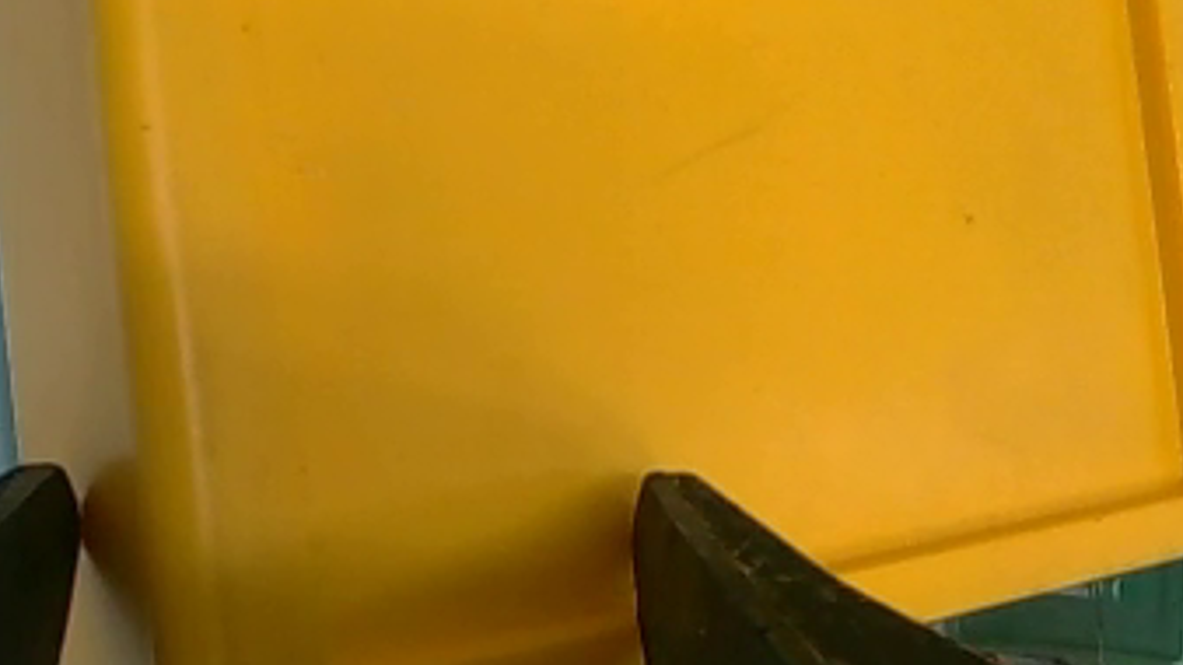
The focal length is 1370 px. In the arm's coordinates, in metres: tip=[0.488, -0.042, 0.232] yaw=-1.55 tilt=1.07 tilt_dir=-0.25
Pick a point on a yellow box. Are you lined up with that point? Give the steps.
Yellow box: pixel (607, 8)
Going straight down, the gripper lands at: (351, 500)
Gap right in the image ≈ 0.021 m
Gap up in the image ≈ 0.054 m
Image right, in the arm's axes = (cos(yaw), sin(yaw)) = (cos(-1.55), sin(-1.55)) = (0.021, -1.000)
Image up, in the arm's axes = (-sin(yaw), cos(yaw)) = (1.000, 0.021)
Move = gap right × image right + gap up × image up = 0.021 × (0.021, -1.000) + 0.054 × (1.000, 0.021) = (0.054, -0.020) m
New position = tip + move = (0.488, -0.042) + (0.054, -0.020) = (0.542, -0.062) m
Length of the move = √(0.054² + (-0.020)²) = 0.058 m
Lined up (within 0.02 m)? 0.058 ≥ 0.02, so no
